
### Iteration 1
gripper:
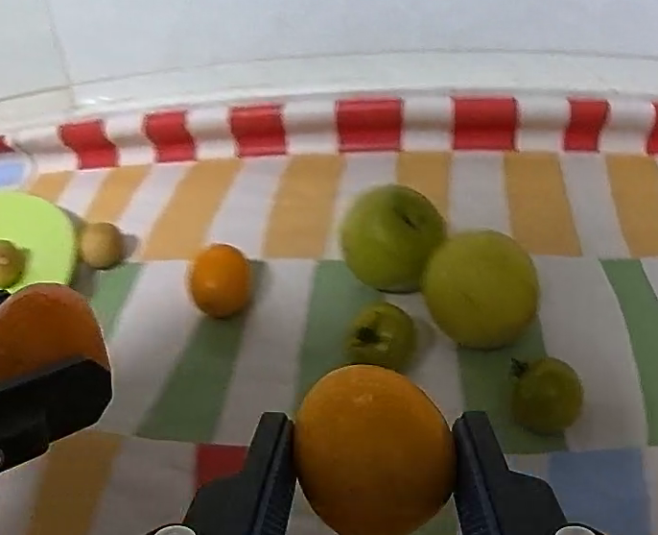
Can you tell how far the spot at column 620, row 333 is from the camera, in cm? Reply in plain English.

Seen from the camera, the spot at column 620, row 333 lies at a depth of 24.8 cm.

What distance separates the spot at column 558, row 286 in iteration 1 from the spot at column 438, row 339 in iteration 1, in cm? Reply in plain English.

As the crow flies, the spot at column 558, row 286 in iteration 1 to the spot at column 438, row 339 in iteration 1 is 7.0 cm.


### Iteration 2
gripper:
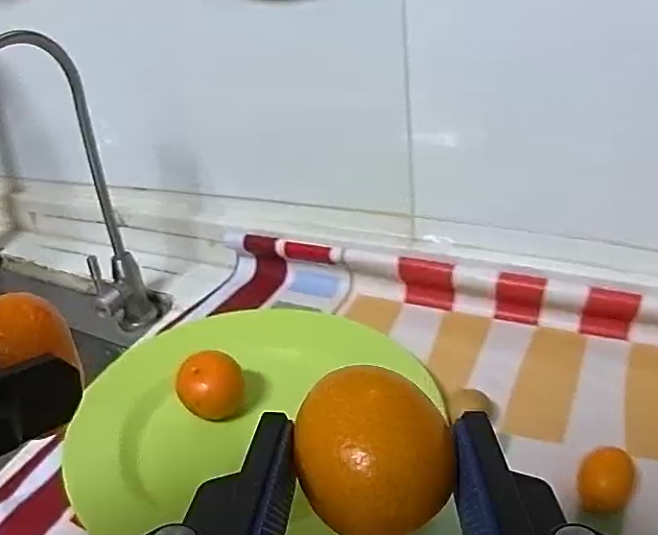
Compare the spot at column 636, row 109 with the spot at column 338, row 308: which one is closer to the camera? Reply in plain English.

Of the spot at column 636, row 109 and the spot at column 338, row 308, nearest the camera position is the spot at column 636, row 109.

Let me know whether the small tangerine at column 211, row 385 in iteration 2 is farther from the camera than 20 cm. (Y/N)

Y

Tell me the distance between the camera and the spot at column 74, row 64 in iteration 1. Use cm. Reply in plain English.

Relative to the camera, the spot at column 74, row 64 in iteration 1 sits at a depth of 40.0 cm.

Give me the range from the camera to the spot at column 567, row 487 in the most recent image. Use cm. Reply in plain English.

The range from the camera to the spot at column 567, row 487 in the most recent image is 28.4 cm.

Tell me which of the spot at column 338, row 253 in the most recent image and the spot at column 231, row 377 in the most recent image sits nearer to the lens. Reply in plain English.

Of the spot at column 338, row 253 in the most recent image and the spot at column 231, row 377 in the most recent image, the camera is closer to the spot at column 231, row 377 in the most recent image.

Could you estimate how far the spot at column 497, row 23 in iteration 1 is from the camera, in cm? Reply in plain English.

Relative to the camera, the spot at column 497, row 23 in iteration 1 sits at a depth of 34.8 cm.

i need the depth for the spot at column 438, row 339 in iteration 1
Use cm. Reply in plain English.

The depth of the spot at column 438, row 339 in iteration 1 is 26.0 cm.

